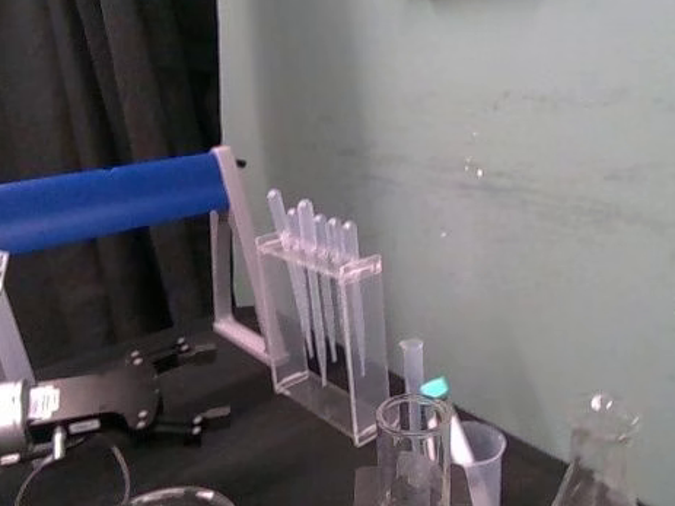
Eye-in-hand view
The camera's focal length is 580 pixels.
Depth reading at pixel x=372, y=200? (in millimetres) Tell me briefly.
It's roughly 1093 millimeters from the lens.
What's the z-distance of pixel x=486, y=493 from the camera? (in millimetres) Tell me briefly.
Close to 443 millimeters.
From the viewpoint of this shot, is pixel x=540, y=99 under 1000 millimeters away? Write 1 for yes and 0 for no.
1
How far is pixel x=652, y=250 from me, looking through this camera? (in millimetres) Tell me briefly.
I'd estimate 661 millimeters.
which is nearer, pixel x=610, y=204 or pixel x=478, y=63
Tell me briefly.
It looks like pixel x=610, y=204 is nearer.
